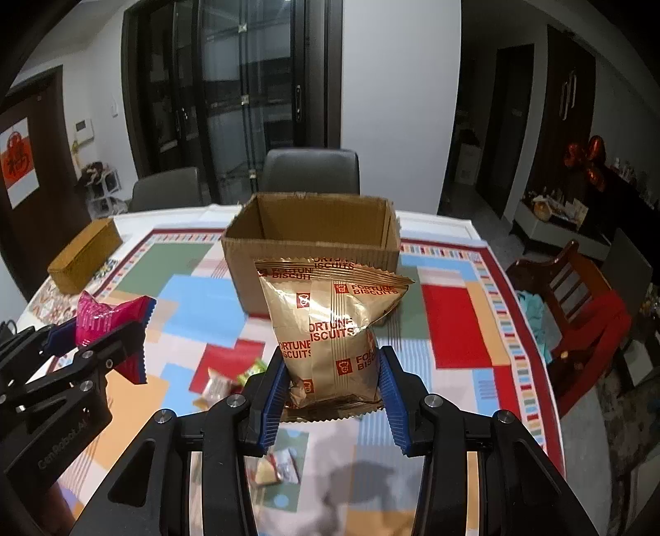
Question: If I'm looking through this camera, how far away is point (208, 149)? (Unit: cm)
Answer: 137.4cm

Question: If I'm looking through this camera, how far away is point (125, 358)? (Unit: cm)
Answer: 9.8cm

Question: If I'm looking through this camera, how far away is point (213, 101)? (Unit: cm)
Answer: 115.7cm

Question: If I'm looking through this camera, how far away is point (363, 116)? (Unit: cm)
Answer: 108.8cm

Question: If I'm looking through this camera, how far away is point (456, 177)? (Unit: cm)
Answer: 299.6cm

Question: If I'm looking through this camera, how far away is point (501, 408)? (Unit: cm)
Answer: 27.4cm

